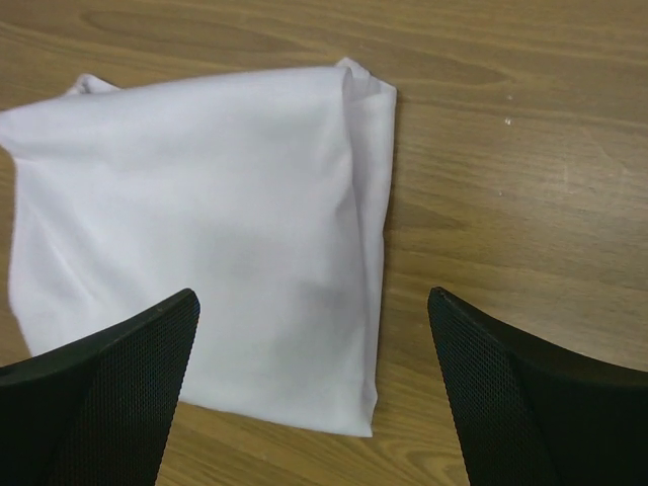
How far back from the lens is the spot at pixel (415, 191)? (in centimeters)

20.6 cm.

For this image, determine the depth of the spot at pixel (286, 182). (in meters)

0.201 m.

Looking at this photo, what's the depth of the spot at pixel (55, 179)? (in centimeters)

25.2 cm.

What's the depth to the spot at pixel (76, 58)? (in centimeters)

26.0 cm.

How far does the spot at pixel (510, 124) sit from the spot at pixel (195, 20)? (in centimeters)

18.5 cm.

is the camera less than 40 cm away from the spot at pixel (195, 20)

Yep.

